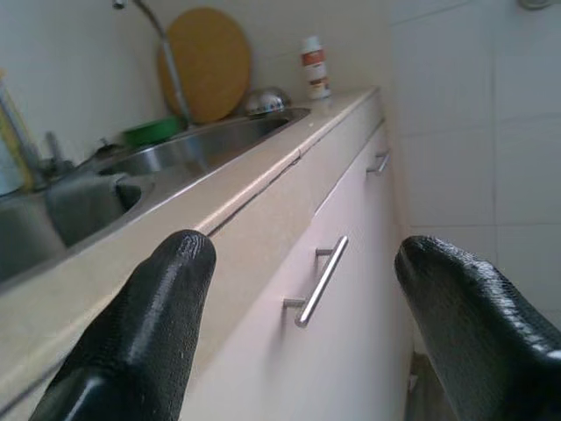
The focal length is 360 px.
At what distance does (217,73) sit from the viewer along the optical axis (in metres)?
0.879

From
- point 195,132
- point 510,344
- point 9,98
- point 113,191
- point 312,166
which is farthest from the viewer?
point 195,132

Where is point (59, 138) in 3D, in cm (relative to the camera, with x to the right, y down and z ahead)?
(-43.6, -14.7, 69.0)

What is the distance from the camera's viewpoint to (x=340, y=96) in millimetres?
776

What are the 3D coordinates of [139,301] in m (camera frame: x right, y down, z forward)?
(-0.027, 0.016, 0.066)

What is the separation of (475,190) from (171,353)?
0.895 meters

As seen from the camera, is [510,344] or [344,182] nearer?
[510,344]

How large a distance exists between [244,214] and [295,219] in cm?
9.9

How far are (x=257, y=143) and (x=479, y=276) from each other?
412 millimetres

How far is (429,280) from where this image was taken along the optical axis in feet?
0.275

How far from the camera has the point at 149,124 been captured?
811 mm

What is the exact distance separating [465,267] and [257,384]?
25.9 centimetres

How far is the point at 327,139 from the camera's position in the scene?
18.28 inches

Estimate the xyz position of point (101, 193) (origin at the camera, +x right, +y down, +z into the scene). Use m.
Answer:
(-0.256, -0.028, 0.501)

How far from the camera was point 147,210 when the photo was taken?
0.287 metres

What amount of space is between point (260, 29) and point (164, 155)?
0.379 meters

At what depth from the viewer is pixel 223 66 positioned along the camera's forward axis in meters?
0.872

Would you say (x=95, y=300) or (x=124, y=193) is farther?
(x=124, y=193)

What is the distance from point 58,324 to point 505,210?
90.4 cm

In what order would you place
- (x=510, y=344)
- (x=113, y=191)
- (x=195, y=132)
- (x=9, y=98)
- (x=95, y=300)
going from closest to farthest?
(x=510, y=344) → (x=95, y=300) → (x=113, y=191) → (x=9, y=98) → (x=195, y=132)

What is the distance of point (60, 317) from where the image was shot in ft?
0.547

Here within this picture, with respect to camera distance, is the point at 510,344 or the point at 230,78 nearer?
the point at 510,344

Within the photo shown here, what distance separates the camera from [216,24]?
85.5 centimetres
